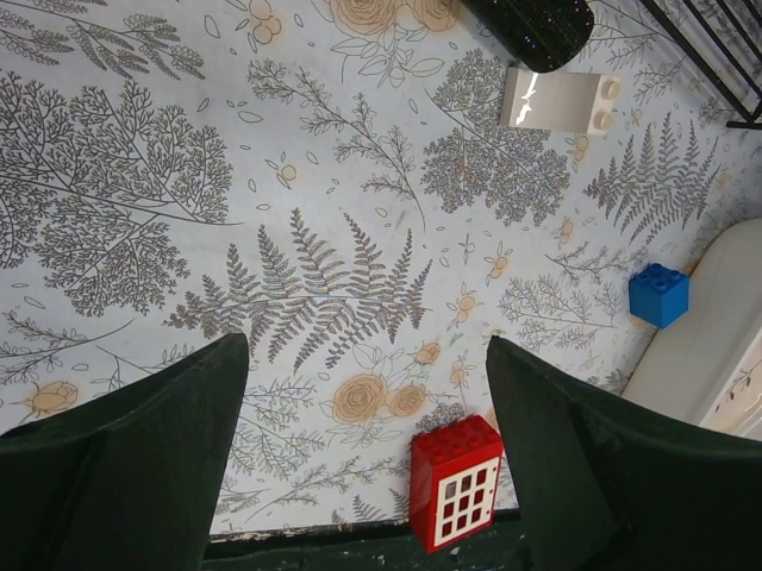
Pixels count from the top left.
For the blue block at (660, 290), the width is 5.3 centimeters.
Width-wise, the red block at (456, 458) comes in at 6.8 centimeters.
For the red block at (456, 458) versus the white tub at (697, 375), the deeper object is the white tub.
The vector from the white tub at (697, 375) to the red block at (456, 458) has a length of 22.9 centimeters.
